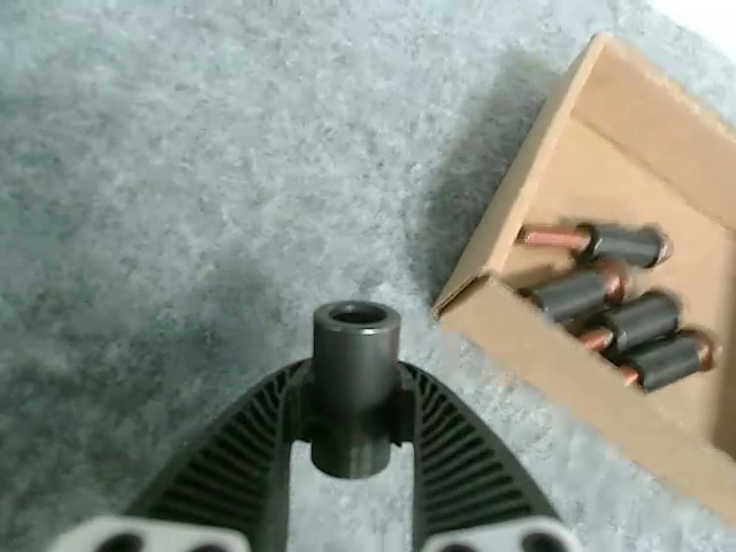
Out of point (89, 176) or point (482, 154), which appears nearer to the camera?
point (89, 176)

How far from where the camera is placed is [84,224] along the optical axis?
6.30 inches

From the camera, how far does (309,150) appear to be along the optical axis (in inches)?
7.95

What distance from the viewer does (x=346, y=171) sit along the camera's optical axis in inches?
8.05

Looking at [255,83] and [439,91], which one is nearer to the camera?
[255,83]

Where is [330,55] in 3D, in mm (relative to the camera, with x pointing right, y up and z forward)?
(-22, 96, 226)

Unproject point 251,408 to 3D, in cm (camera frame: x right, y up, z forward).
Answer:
(-2.6, -2.7, 10.5)

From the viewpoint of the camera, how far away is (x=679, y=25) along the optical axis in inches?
14.22

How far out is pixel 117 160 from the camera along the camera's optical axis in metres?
0.172

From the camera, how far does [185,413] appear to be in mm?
149

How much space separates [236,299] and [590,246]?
5.78 inches

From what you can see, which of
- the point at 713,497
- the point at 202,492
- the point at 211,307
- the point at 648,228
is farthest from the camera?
the point at 648,228

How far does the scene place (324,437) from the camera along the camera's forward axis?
11.3 cm

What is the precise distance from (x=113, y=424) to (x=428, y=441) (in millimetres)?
93

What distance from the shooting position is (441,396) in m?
0.110

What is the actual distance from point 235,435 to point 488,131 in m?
0.194

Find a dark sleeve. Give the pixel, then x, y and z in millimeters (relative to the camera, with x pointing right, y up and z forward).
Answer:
(358, 346), at (-5, -15, 107)

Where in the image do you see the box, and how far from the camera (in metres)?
(541, 346), 0.173 metres

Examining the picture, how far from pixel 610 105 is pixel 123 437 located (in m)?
0.252
